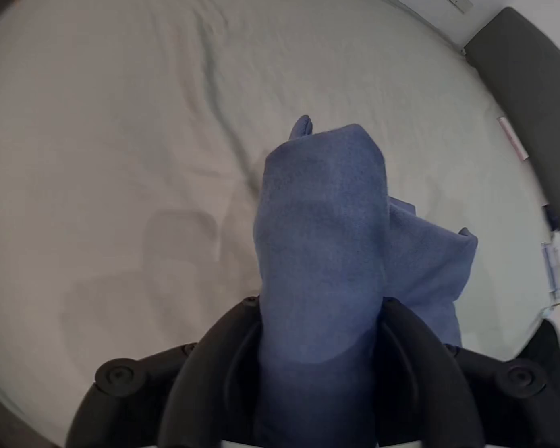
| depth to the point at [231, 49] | 0.210 meters |
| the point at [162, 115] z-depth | 0.167 meters |
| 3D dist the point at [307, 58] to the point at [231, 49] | 0.102 meters |
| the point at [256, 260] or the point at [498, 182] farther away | the point at [498, 182] |
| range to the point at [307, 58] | 0.245 meters |
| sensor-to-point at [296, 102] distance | 0.214 meters |
